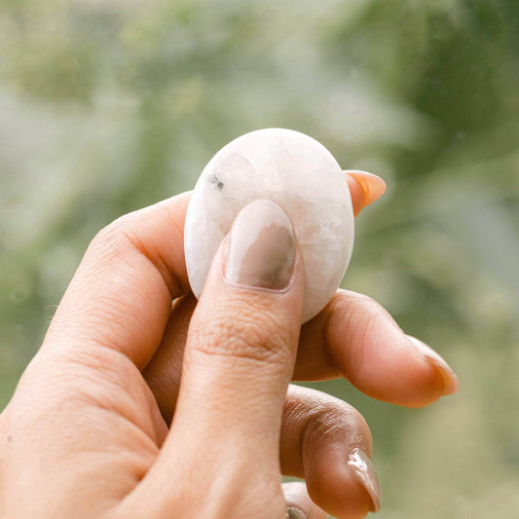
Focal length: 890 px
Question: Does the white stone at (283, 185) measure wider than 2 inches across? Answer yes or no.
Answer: no

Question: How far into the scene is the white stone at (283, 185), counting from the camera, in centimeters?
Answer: approximately 16.5 centimeters

